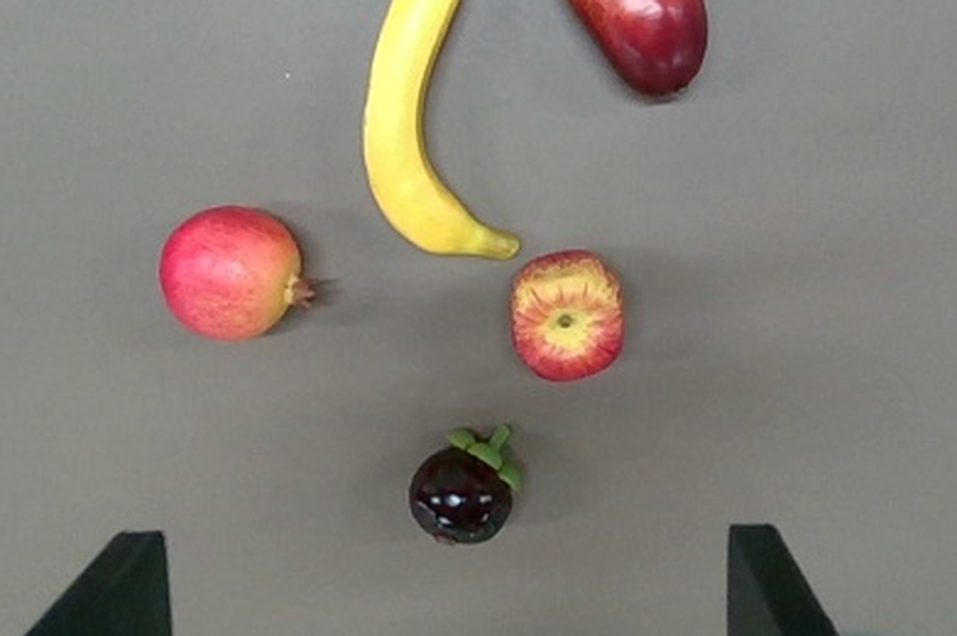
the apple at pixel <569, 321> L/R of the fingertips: Right
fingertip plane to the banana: 15.3 inches
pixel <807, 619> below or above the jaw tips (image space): Below
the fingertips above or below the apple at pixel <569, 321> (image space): Below
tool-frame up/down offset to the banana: Up by 1.0 inches
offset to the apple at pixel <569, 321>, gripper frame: Right by 1.6 inches, down by 1.7 inches and forward by 14.3 inches
